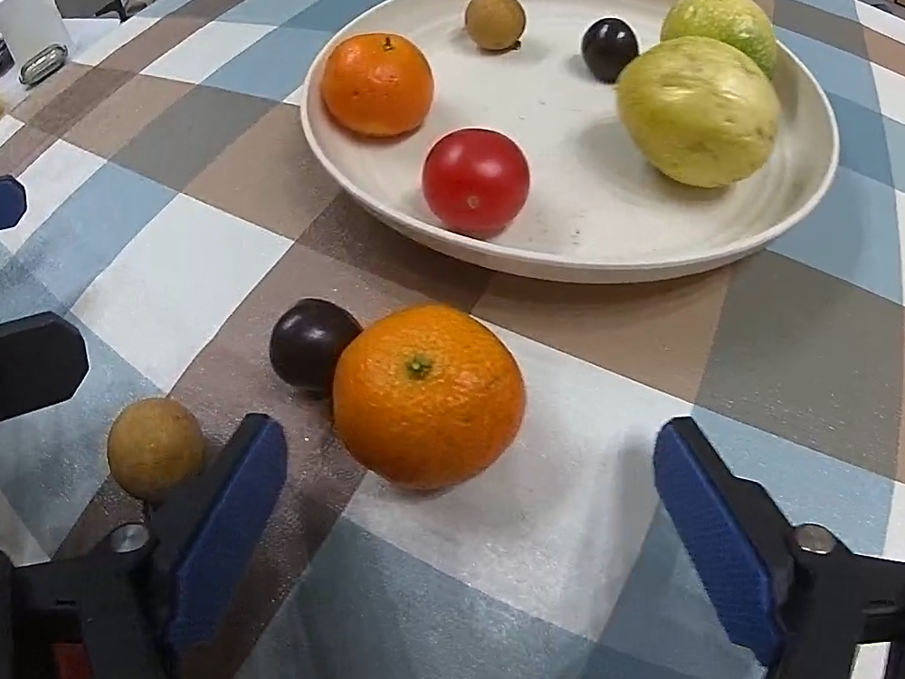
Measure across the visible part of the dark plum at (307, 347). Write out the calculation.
Real size: about 2.2 cm
Edge pixels: (288, 385), (331, 302)
Size in the image = sqrt((331 - 288)^2 + (385 - 302)^2) = 93 px
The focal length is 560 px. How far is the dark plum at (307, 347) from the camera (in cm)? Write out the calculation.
Depth = focal length * real size / size in the image = 560 * 2.2 / 93 = 13.2 cm
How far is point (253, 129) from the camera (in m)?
0.211
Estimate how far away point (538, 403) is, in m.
0.131
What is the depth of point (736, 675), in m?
0.085
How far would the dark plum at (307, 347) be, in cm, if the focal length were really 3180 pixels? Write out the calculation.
Depth = focal length * real size / size in the image = 3180 * 2.2 / 93 = 75.2 cm
